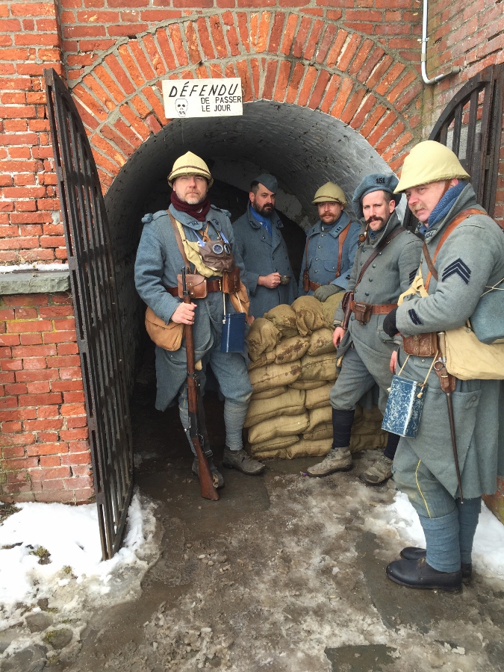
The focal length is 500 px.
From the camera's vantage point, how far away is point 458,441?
2.35 m

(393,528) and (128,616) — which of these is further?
(393,528)

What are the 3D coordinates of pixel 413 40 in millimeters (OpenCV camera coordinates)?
(1162, -2127, 3586)

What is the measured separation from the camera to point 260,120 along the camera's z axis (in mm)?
4465

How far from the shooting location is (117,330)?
344cm

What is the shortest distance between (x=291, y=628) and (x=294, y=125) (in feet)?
12.4

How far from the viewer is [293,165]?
18.7 ft

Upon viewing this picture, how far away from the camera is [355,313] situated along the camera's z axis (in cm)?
350

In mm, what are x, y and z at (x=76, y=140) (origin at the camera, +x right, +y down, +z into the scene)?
(-957, -1069, 2715)

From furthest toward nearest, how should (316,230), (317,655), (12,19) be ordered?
(316,230)
(12,19)
(317,655)

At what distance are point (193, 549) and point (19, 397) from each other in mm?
1511

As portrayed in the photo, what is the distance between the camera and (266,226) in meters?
4.54

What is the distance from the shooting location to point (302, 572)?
2.78 m

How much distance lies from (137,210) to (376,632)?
4.98 meters

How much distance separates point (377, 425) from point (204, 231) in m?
2.12

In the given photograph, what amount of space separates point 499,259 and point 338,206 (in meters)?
2.37

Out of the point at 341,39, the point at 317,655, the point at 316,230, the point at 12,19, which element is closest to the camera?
the point at 317,655

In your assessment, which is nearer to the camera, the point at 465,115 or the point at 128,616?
the point at 128,616

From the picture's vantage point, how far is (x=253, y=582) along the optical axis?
271cm

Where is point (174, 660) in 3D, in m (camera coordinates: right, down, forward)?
(-0.35, 1.45, 2.22)

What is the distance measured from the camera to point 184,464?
4035mm

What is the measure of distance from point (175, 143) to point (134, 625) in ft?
13.4

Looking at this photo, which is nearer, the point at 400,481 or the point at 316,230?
the point at 400,481
